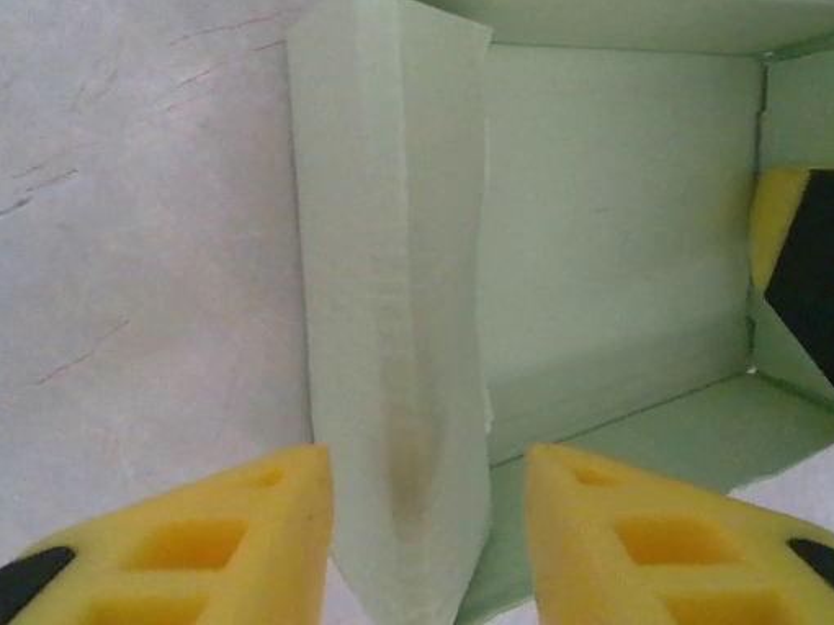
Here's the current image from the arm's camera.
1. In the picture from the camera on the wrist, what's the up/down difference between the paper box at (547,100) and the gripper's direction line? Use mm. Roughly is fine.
Up by 37 millimeters
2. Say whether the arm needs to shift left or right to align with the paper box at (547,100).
Right
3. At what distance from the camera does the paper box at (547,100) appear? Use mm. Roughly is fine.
141 millimeters
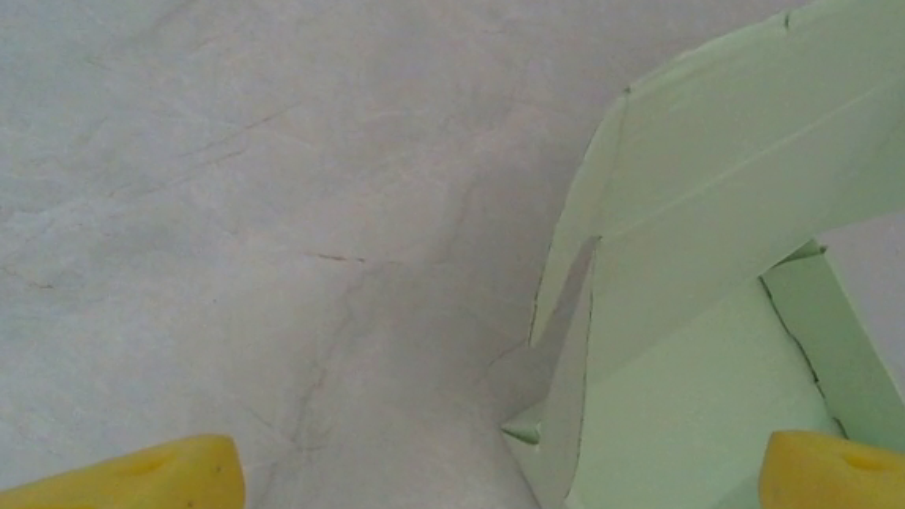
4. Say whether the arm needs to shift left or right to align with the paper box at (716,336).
Right
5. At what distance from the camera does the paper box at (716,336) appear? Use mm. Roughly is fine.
279 millimeters
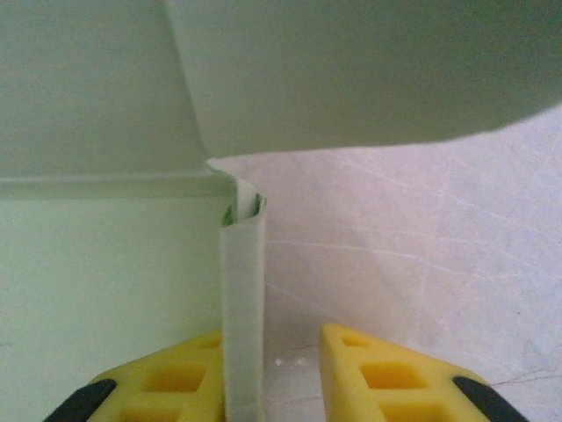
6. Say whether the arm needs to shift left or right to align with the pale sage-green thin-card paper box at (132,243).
Left
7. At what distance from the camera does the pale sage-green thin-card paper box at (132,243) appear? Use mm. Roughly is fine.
91 millimeters
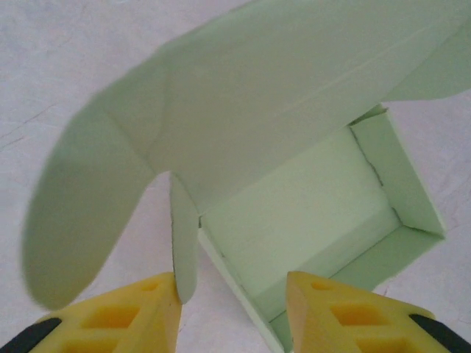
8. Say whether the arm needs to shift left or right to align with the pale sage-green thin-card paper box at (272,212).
Right
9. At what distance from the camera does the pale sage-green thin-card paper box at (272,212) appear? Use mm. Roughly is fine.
226 millimeters
